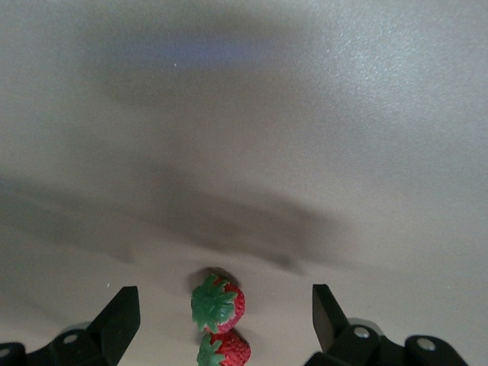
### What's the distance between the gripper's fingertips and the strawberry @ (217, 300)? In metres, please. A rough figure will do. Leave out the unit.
0.01

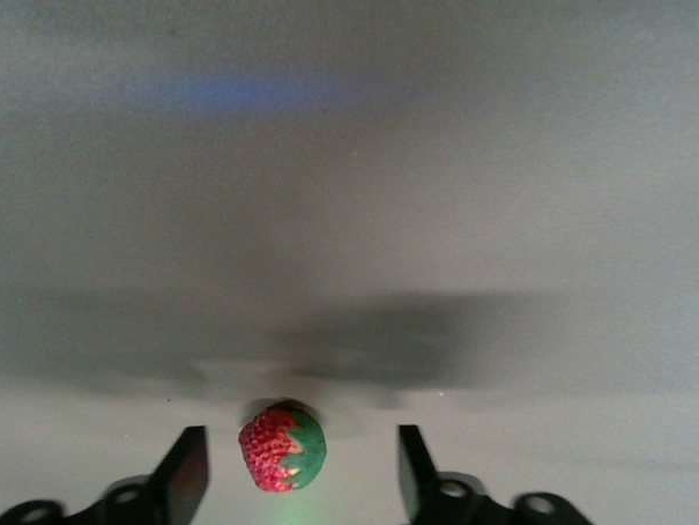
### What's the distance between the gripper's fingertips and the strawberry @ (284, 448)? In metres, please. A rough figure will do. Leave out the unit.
0.01

